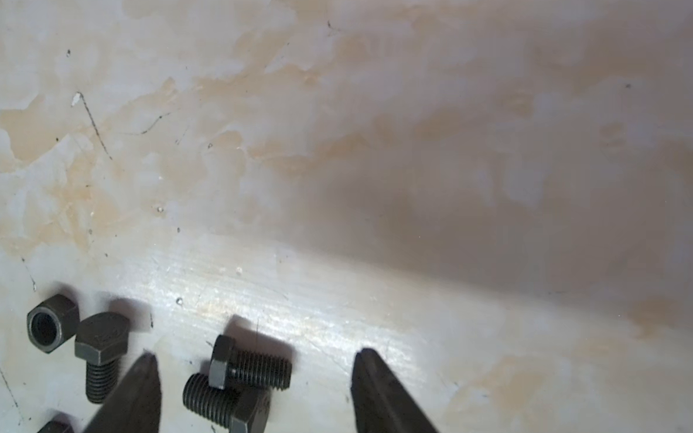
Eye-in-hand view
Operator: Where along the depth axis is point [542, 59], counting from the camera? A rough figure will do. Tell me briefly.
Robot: Along the camera's viewing axis, point [542, 59] is 15 cm out.
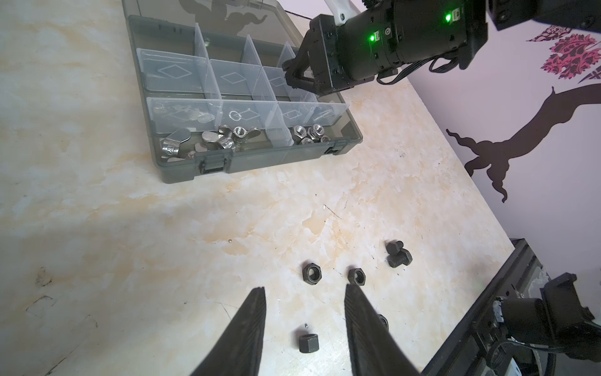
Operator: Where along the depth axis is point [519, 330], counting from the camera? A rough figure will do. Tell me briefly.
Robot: Along the camera's viewing axis, point [519, 330] is 35 cm out.
